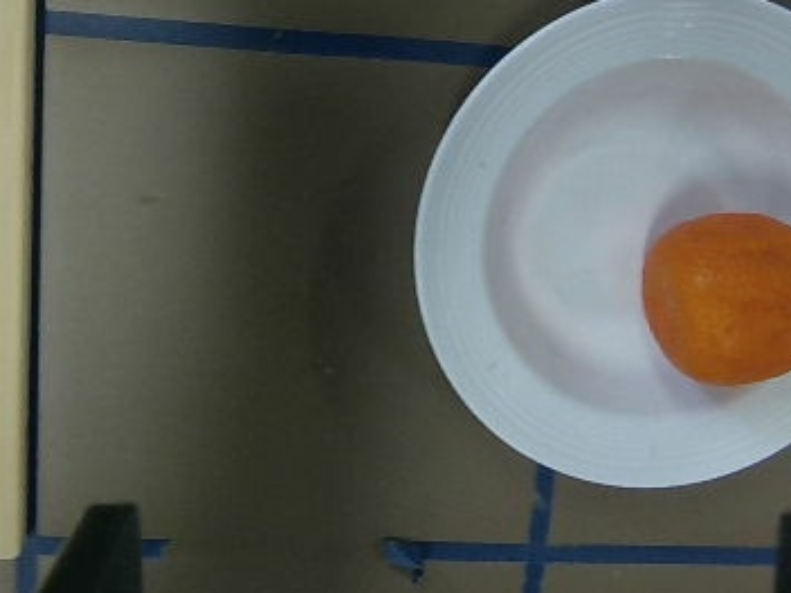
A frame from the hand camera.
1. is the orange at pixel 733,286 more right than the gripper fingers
Yes
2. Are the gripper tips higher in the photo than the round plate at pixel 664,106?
No.
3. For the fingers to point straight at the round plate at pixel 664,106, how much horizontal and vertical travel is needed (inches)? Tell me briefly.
Just 4.6 in right and 2.2 in up.
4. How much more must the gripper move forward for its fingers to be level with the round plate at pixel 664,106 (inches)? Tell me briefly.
About 12.0 in along the axis.
